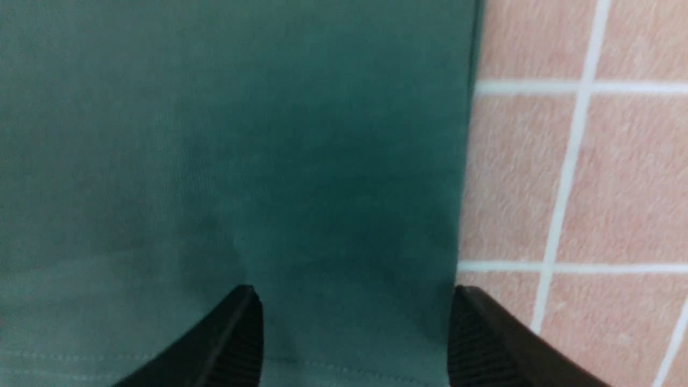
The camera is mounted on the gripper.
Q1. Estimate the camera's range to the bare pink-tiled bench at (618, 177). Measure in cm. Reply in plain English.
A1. The z-distance from the camera to the bare pink-tiled bench at (618, 177) is 11.2 cm.

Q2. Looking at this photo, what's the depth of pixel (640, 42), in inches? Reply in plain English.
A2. Pixel (640, 42) lies at roughly 3.9 in from the camera.

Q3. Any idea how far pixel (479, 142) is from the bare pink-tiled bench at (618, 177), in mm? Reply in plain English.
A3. The Euclidean distance from pixel (479, 142) to the bare pink-tiled bench at (618, 177) measures 34 mm.

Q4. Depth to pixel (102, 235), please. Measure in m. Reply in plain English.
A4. Looking through the camera, pixel (102, 235) is about 0.119 m away.

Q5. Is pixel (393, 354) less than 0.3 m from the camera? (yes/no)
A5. Yes

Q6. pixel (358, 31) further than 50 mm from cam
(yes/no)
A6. Yes

